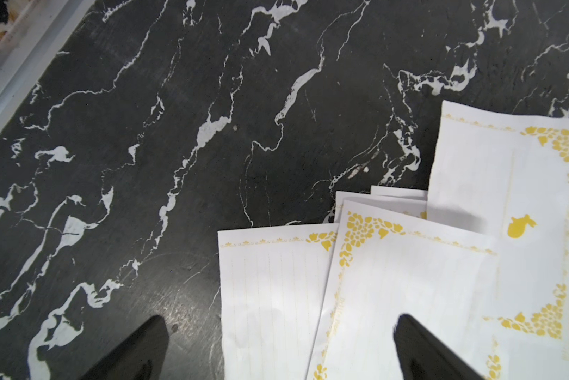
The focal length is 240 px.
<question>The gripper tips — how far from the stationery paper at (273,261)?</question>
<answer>3 inches.</answer>
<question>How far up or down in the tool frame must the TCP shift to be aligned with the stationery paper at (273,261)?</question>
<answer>1 inch down.</answer>
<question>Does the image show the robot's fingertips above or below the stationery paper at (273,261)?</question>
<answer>In the image, the robot's fingertips are below the stationery paper at (273,261).</answer>
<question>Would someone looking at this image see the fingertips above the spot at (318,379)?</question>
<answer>Yes.</answer>
